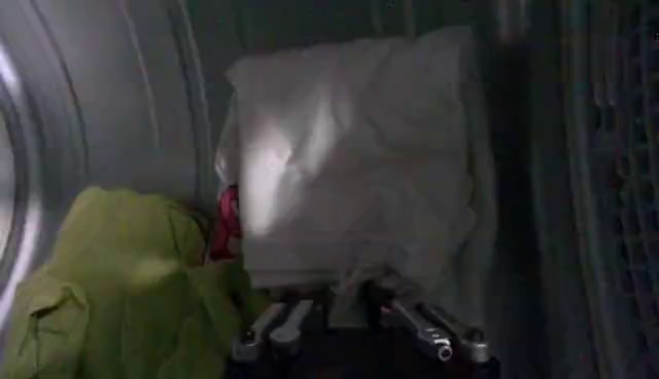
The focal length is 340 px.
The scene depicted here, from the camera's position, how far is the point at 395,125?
0.151 m

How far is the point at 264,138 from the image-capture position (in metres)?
0.159

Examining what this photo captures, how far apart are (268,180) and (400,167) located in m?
0.061

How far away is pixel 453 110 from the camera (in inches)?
5.95

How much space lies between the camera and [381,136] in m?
0.151

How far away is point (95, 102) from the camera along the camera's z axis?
0.820 feet

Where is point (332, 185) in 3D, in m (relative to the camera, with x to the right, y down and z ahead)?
(0.002, -0.002, 0.155)

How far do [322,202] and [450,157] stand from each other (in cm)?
6.2

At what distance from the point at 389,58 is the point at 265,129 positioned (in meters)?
0.066

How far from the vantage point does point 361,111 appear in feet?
0.497

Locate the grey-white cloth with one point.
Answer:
(350, 175)

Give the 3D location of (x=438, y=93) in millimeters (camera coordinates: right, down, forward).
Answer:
(49, -43, 150)

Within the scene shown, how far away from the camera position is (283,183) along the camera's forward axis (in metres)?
0.159

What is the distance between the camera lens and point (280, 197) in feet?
0.520
